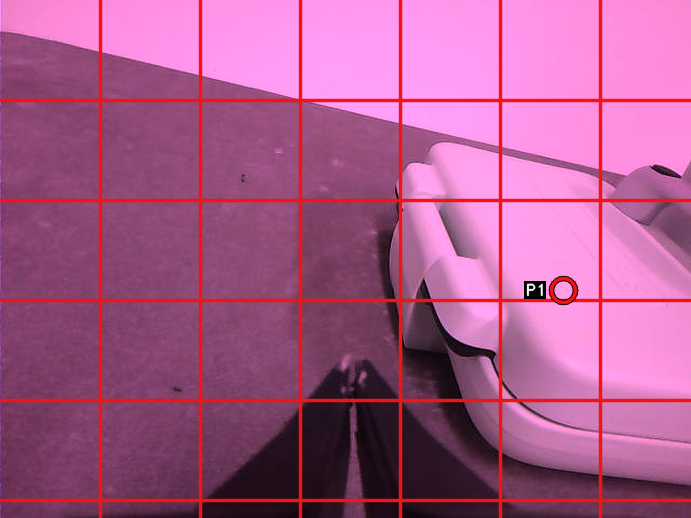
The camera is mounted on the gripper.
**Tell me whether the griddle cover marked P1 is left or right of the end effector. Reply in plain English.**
Right for the griddle cover marked P1.

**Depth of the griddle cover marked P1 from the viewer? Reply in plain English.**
Depth: 0.242 meters.

